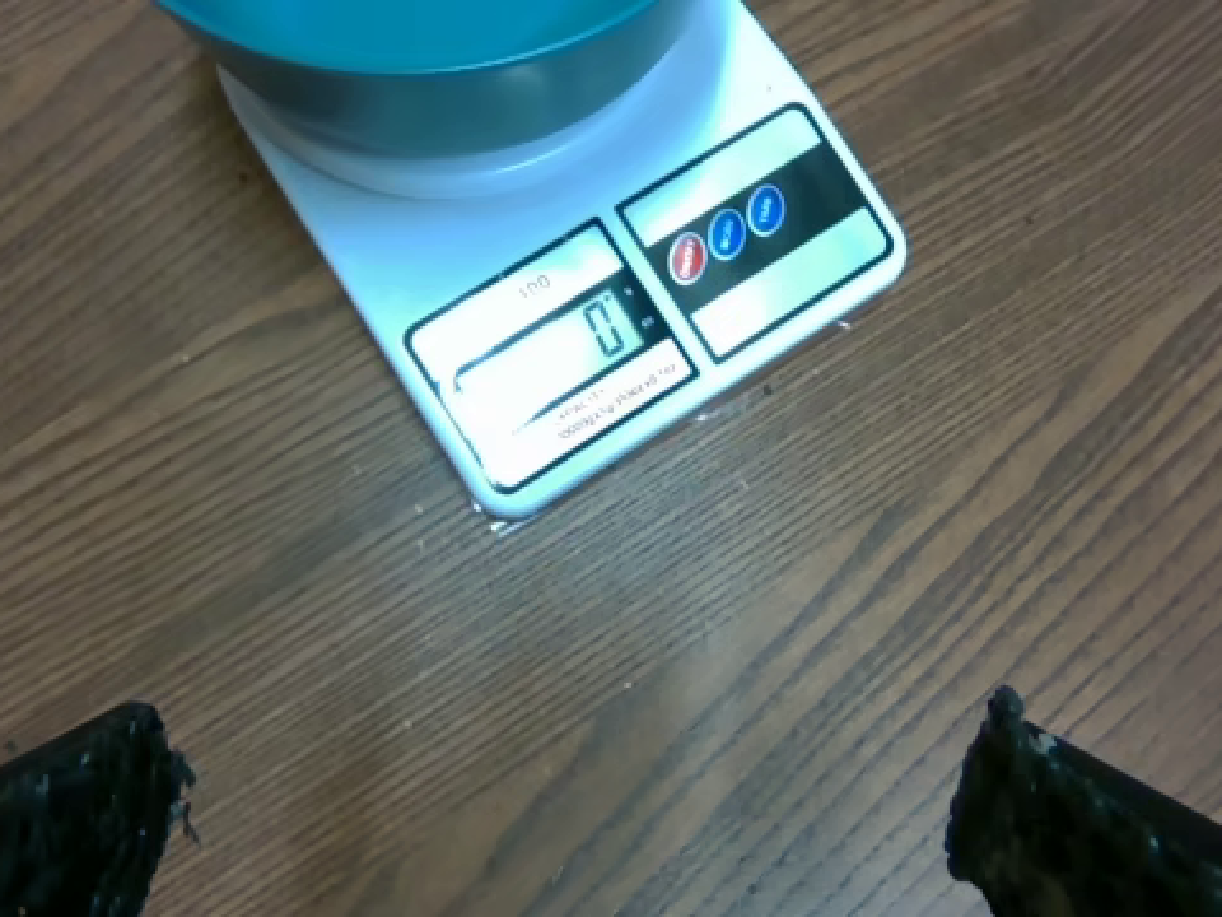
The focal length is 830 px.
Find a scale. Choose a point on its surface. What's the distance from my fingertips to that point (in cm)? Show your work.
Where the fingertips would meet: at (572, 753), depth: about 9.5 cm
Scale: at (586, 271), depth: about 24.0 cm
Forward = object depth - fingertip depth = 24.0 - 9.5 = 14.5 cm
Right of the fingertips: about 0.3 cm
Down from the fingertips: about -8.8 cm
Distance = sqrt(forward^2 + right^2 + down^2) = sqrt(14.5^2 + 0.3^2 + (-8.8)^2) = 17.0 cm
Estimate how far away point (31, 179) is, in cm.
26.5
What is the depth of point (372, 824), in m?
0.228
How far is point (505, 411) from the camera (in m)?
0.234
